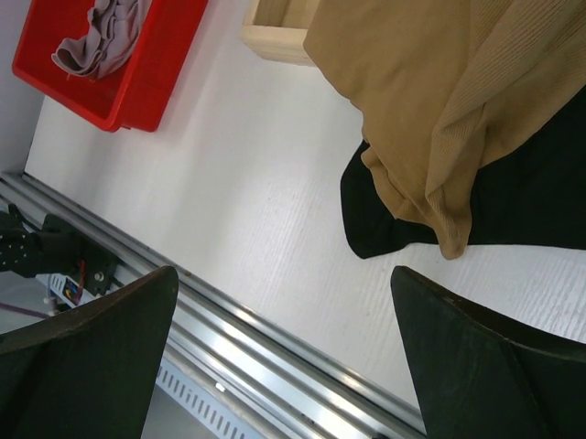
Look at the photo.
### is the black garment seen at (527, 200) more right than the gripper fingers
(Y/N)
Y.

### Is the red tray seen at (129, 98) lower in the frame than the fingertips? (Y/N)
N.

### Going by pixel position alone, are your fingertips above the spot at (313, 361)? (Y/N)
Y.

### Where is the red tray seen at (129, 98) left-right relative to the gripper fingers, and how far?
Best guess: 197mm to the left.

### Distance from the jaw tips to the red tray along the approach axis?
The red tray is 320mm ahead.

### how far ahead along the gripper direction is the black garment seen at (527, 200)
Still 98mm.

